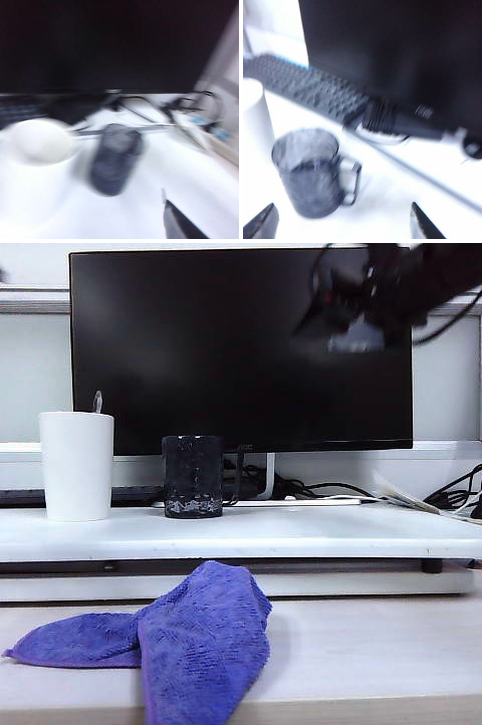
**Question:** What forward distance along the tool axis separates the fingertips from the white cup located at (34, 159)? Roughly is fine. Say it as you would aloud.
**Answer:** Nineteen centimetres.

**Question:** In the left-right direction, how far is the white cup located at (34, 159) from the fingers? Roughly is fine. Say it as you would aloud.
**Answer:** Left by eight centimetres.

